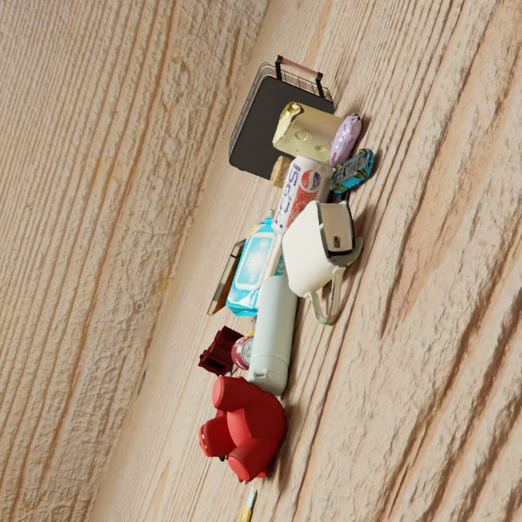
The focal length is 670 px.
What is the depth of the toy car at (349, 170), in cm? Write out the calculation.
Edge pixels: (330, 187), (374, 156)
Actual span: about 8.5 cm
Apparent span = sqrt((374 - 330)^2 + (187 - 156)^2) = 54 px
Distance from the camera = focal length * actual span / apparent span = 670 * 8.5 / 54 = 105.5 cm
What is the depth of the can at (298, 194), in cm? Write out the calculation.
Edge pixels: (306, 157), (281, 233)
Actual span: about 13.6 cm
Apparent span = sqrt((306 - 281)^2 + (233 - 157)^2) = 80 px
Distance from the camera = focal length * actual span / apparent span = 670 * 13.6 / 80 = 113.9 cm
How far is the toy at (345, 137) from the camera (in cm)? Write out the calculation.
Edge pixels: (356, 114), (332, 166)
Actual span: about 9.9 cm
Apparent span = sqrt((356 - 332)^2 + (166 - 114)^2) = 57 px
Distance from the camera = focal length * actual span / apparent span = 670 * 9.9 / 57 = 116.4 cm
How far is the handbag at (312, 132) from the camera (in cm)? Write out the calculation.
Edge pixels: (278, 123), (332, 142)
Actual span: about 10.8 cm
Apparent span = sqrt((332 - 278)^2 + (142 - 123)^2) = 57 px
Distance from the camera = focal length * actual span / apparent span = 670 * 10.8 / 57 = 126.9 cm
